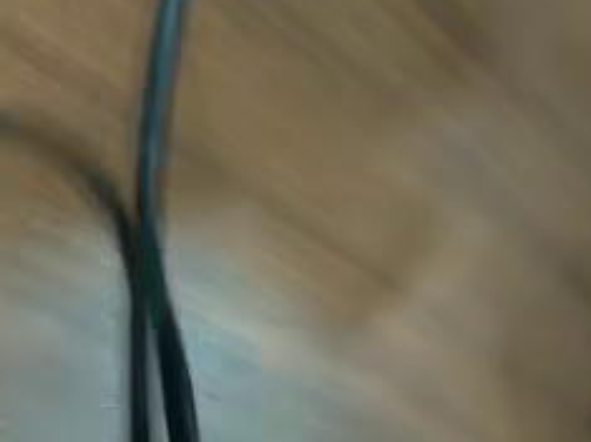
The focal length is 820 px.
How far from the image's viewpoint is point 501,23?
0.36 metres

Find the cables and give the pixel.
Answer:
(149, 197)

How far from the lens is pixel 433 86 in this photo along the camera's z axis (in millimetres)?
343

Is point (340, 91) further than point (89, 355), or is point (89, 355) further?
point (340, 91)

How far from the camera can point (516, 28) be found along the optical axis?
1.203ft

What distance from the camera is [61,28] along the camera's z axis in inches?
9.47

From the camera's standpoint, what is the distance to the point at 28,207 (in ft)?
0.81

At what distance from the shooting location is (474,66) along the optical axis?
13.99 inches

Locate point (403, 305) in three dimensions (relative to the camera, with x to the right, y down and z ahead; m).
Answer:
(0.045, 0.036, 0.361)

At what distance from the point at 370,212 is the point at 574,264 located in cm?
14.7

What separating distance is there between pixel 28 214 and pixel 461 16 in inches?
7.72

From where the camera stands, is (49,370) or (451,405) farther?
(451,405)

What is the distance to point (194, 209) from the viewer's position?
11.21 inches

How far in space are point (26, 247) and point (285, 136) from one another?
0.342 ft

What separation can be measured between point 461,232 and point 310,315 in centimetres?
8.6

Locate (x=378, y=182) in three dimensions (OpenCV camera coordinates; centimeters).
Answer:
(3.2, -1.6, 33.6)

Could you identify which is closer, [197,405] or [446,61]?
[197,405]

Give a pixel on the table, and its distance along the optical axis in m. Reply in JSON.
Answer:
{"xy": [584, 66], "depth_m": 0.401}

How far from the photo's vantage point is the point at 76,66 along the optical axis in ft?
0.81
